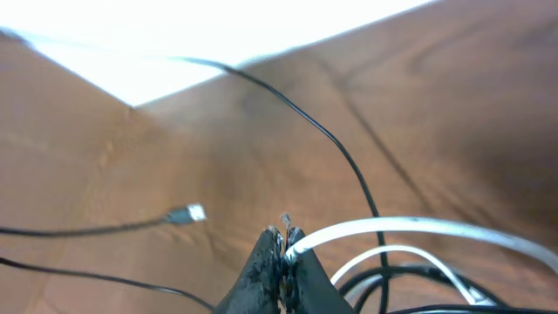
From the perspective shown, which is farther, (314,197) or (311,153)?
(311,153)

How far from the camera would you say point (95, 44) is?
0.620 m

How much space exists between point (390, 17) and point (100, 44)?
591 millimetres

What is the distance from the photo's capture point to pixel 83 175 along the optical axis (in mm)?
763

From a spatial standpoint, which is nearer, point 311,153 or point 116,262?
point 311,153

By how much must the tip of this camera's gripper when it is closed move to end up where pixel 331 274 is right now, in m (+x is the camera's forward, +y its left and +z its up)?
(0.193, -0.057, -0.086)

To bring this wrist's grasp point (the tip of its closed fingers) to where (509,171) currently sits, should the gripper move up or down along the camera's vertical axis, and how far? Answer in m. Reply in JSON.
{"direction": "up", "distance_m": 0.021}

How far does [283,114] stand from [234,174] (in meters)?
0.120

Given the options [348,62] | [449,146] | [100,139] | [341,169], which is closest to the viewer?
[449,146]

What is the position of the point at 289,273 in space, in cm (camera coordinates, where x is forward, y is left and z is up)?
(7.0, -0.3, -2.9)

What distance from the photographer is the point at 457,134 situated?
0.274m

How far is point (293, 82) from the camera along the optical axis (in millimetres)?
460

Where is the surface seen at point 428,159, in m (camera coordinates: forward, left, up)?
(0.280, -0.151, -0.004)

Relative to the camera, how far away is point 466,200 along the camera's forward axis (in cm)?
24.6

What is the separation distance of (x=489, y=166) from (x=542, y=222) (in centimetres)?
5.6

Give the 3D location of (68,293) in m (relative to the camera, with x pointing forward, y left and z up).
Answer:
(0.595, 0.442, -0.293)

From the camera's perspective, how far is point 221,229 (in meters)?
0.408

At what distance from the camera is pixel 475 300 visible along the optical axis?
214mm

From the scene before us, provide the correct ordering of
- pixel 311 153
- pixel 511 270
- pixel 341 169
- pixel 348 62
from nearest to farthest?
1. pixel 511 270
2. pixel 341 169
3. pixel 311 153
4. pixel 348 62

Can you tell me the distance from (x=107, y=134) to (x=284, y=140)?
2.123 feet

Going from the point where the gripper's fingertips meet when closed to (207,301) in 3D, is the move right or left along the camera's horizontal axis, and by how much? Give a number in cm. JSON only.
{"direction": "left", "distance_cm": 8.9}

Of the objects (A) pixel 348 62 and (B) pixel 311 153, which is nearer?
(B) pixel 311 153

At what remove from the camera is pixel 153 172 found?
605mm

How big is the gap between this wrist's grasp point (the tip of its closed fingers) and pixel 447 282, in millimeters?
205

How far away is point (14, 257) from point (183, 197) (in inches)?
19.53

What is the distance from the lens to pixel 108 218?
638mm

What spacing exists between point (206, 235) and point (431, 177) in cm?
31.1
